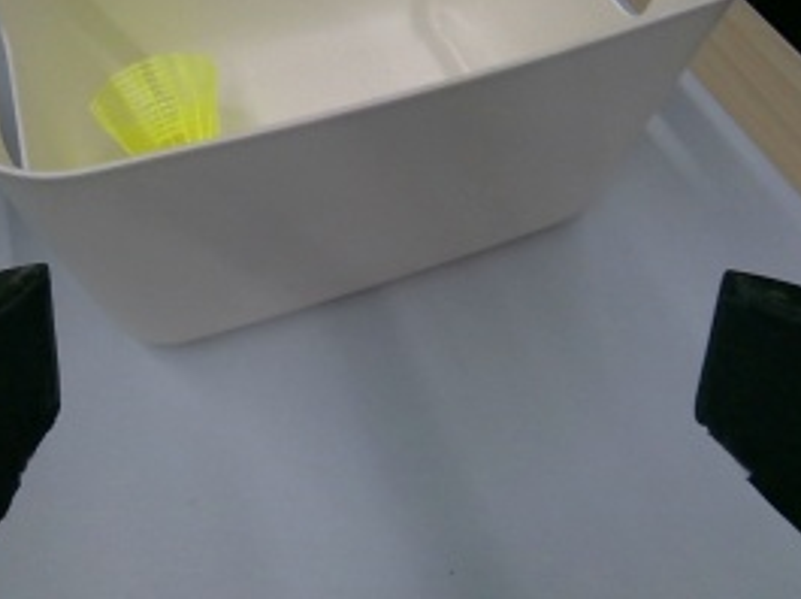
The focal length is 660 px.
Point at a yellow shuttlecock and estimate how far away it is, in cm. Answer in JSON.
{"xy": [158, 98], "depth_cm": 33.0}
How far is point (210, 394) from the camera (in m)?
0.28
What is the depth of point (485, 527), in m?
0.26
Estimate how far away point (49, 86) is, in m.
0.29
